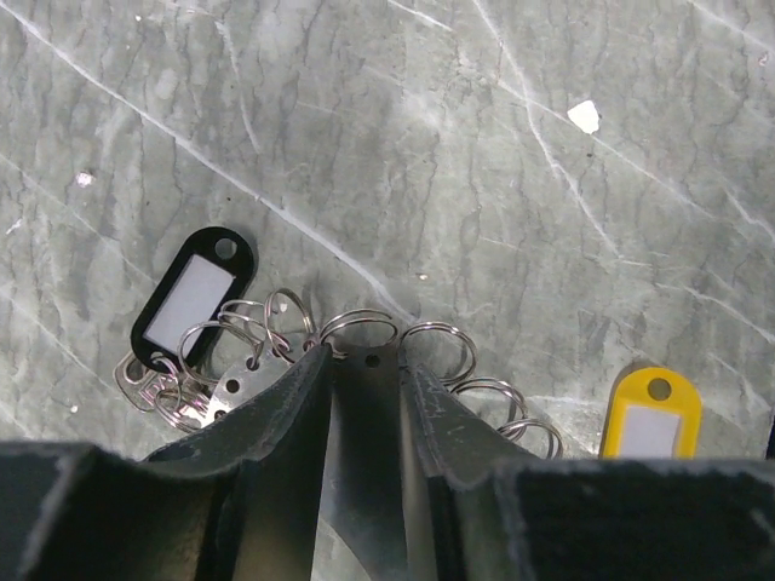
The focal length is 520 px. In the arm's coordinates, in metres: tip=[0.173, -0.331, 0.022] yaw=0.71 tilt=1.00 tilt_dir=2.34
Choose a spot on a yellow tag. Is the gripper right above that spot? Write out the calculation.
Yellow tag: pixel (652, 430)
Where the gripper would land: (366, 355)
Gap right in the picture ~ 0.082 m
Gap up in the picture ~ -0.021 m
Picture right, in the arm's axes = (cos(yaw), sin(yaw)) = (cos(0.71), sin(0.71)) = (0.758, 0.652)
Picture up, in the arm's axes = (-sin(yaw), cos(yaw)) = (-0.652, 0.758)
Move = gap right * picture right + gap up * picture up = 0.082 * (0.758, 0.652) + (-0.021) * (-0.652, 0.758) = (0.076, 0.038) m
New position = tip + move = (0.173, -0.331) + (0.076, 0.038) = (0.249, -0.293) m
Length of the move = sqrt(0.076**2 + 0.038**2) = 0.085 m
Lined up (within 0.02 m)? 0.085 >= 0.02, so no
